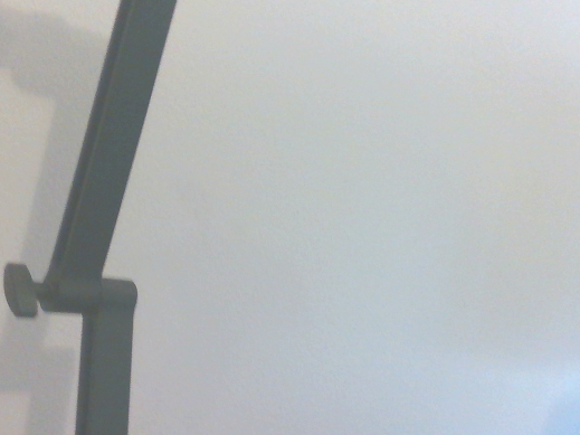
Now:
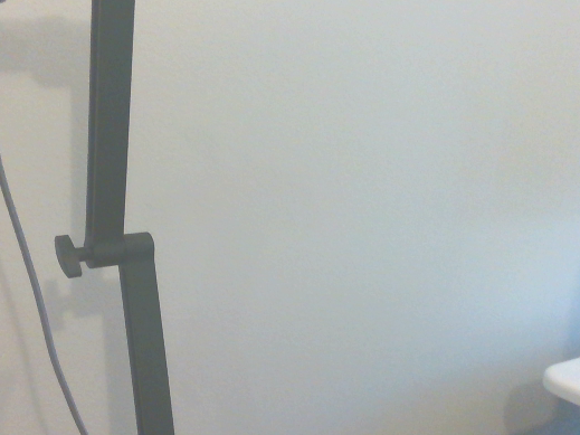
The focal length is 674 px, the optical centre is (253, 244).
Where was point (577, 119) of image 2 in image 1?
[553, 261]
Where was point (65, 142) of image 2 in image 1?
[34, 163]
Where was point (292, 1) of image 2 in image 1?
[308, 71]
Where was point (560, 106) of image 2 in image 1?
[540, 245]
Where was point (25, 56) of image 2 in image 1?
[8, 49]
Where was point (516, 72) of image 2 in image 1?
[505, 200]
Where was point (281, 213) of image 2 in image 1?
[264, 301]
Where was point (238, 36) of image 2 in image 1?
[250, 92]
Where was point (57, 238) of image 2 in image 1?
[9, 267]
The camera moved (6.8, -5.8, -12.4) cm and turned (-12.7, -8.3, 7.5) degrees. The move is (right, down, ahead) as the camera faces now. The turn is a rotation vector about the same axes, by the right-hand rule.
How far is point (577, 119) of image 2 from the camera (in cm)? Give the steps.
Match in image 1: (553, 261)
Lens distortion: small
With the camera's turn undone = (553, 261) rotated by (12.7, 8.3, -7.5) degrees = (679, 54)
Parallax in x = 679 - 577 = 102 px
Pixels from centre = 679 - 253 = 426 px
Depth = (focal length × move right - pixels from centre × move ahead) / parallax = (674 × 6.8 - 426 × (-12.4)) / 102 = (4583.2 - (-5282.4)) / 102 = 9865.6 / 102 = 96.7 cm
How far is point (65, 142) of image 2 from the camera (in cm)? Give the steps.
Match in image 1: (34, 163)
Lens distortion: small
With the camera's turn undone = (34, 163) rotated by (12.7, 8.3, -7.5) degrees = (112, 35)
Parallax in y = 35 - 142 = -107 px
Pixels from centre = 35 - 244 = -209 px
Depth = (focal length × move down - pixels from centre × move ahead) / parallax = (674 × (-5.8) - (-209) × (-12.4)) / (-107) = (-3909.2 - 2591.6) / (-107) = -6500.8 / (-107) = 60.8 cm
